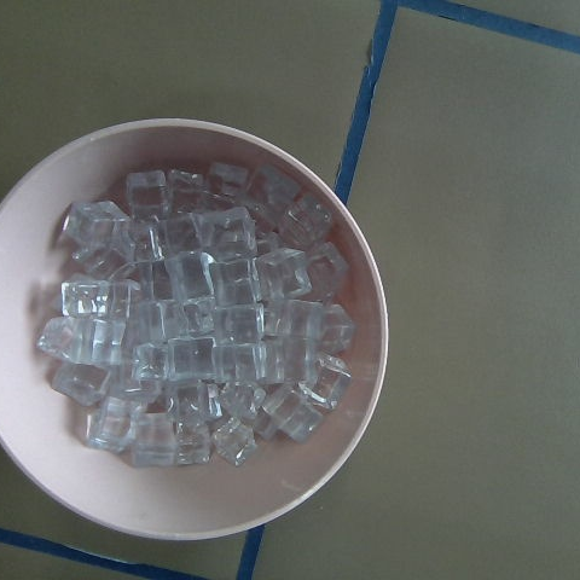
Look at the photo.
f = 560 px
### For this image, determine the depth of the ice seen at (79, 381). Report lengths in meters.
0.308 meters

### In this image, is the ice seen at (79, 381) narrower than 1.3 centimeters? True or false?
false

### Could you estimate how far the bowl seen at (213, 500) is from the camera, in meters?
0.303 meters

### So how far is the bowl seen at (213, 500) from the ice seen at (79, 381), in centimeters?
9.9 centimeters

